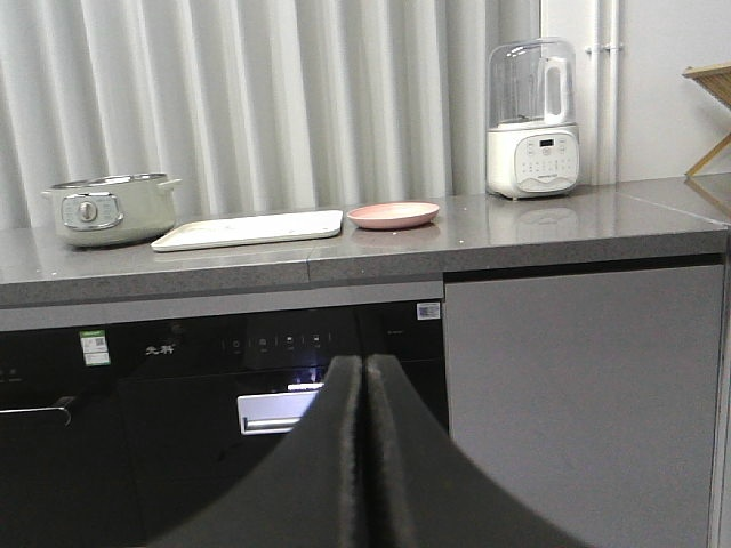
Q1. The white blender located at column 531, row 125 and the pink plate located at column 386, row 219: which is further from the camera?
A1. The white blender.

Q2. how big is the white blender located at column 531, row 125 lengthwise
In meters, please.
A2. 0.36 metres.

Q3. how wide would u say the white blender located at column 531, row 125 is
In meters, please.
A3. 0.22 metres.

